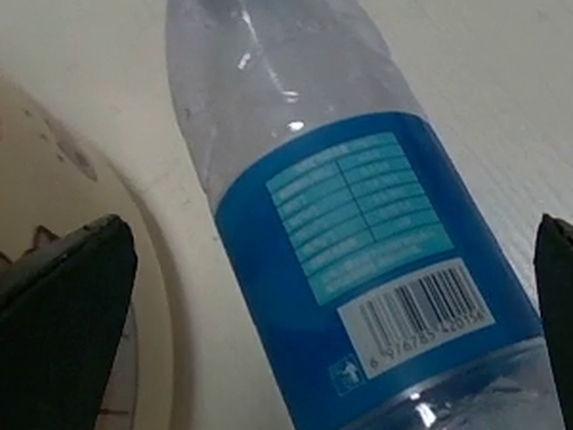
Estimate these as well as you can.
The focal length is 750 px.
- shallower of point (180,153) and point (503,218): Point (503,218).
- depth reading for point (153,343): 20.7 cm.
- sensor-to-point (501,48) distance: 23.0 cm.
- depth reading for point (107,255): 14.1 cm.
- farther from viewpoint point (270,18) vs point (84,325): Point (270,18).
- 3D distance between point (270,18) and point (180,153): 7.7 cm.
- 3D dist point (84,325) to point (107,255): 1.5 cm.
- range point (501,48) to point (153,343): 13.7 cm.
